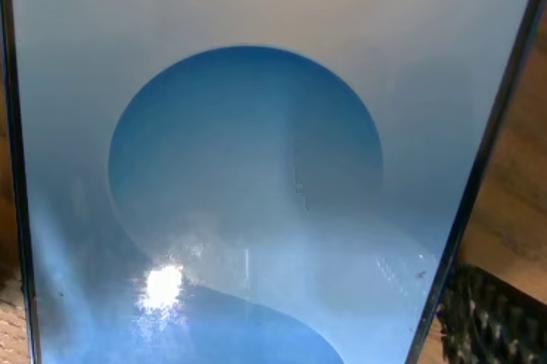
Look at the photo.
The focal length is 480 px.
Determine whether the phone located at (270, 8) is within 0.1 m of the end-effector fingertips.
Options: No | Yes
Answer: Yes
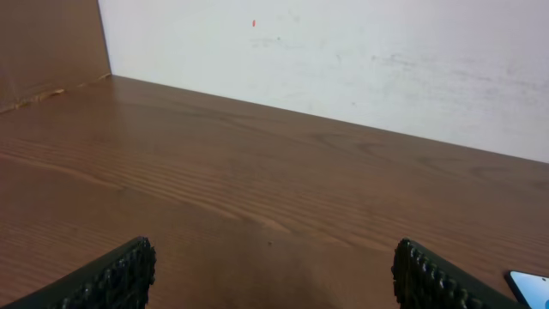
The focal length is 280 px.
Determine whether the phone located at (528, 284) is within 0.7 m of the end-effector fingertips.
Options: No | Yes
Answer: Yes
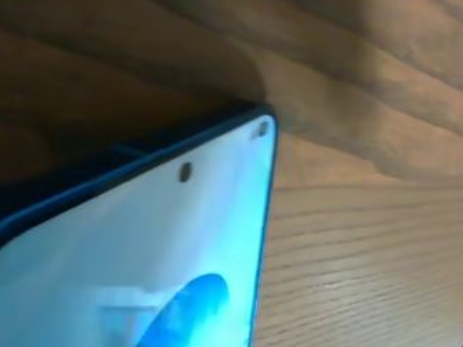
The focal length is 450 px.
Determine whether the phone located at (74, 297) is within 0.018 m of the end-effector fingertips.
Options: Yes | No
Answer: No
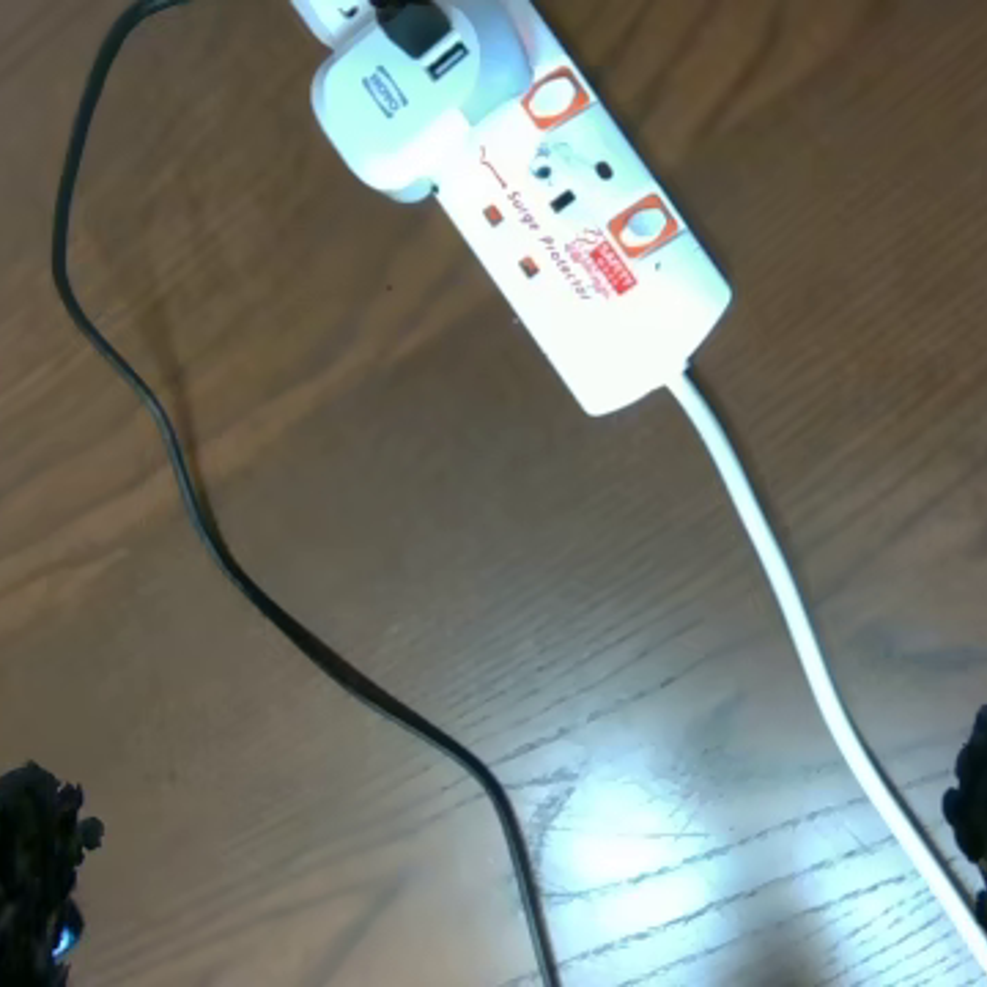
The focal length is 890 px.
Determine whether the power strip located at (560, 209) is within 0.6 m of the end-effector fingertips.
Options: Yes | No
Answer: Yes
